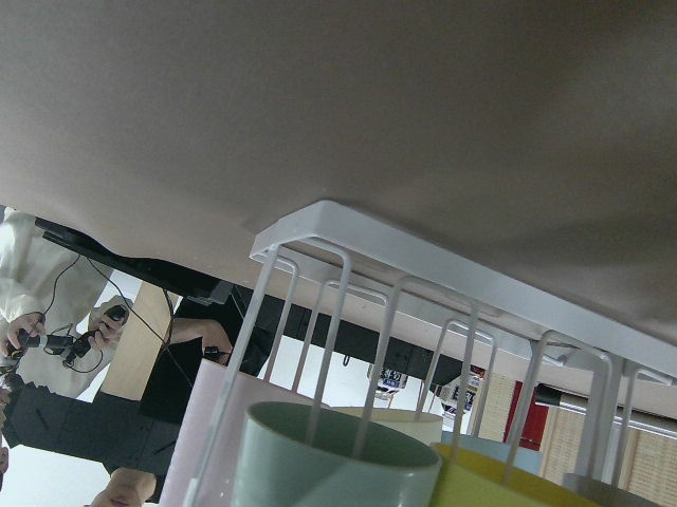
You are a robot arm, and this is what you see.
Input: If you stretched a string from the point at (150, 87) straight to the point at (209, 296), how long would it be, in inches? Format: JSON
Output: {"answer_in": 23.2}
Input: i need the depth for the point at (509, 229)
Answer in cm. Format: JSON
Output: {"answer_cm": 15.5}
